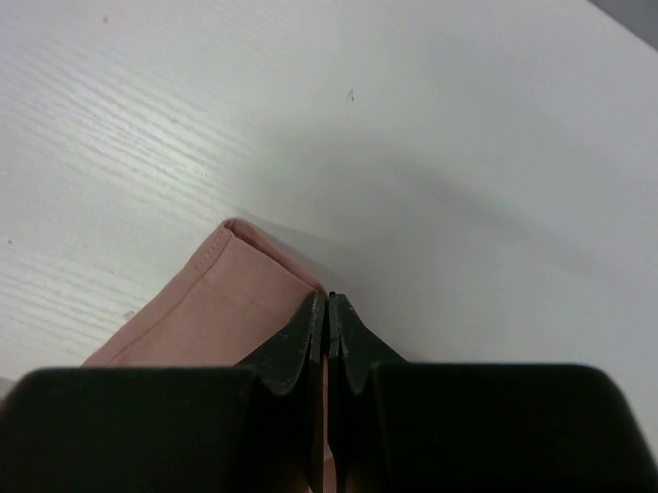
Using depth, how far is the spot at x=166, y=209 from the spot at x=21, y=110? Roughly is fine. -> 6 centimeters.
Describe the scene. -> A black two-fingered gripper is closed at the edge of a piece of pinkish-brown cloth with a stitched hem. The cloth lies over a pale, smooth surface with a few small dark specks. Soft shadows fall across the surface, and a grey area shows in the top right corner.
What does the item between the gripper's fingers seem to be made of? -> Soft fabric
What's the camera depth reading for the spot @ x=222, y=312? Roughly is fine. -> 16 centimeters.
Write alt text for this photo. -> A black gripper pinches the edge of a dusty pink cloth on a whitish surface.
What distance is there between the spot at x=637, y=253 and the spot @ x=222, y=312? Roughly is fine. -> 21 centimeters.
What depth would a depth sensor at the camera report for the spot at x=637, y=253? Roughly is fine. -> 21 centimeters.
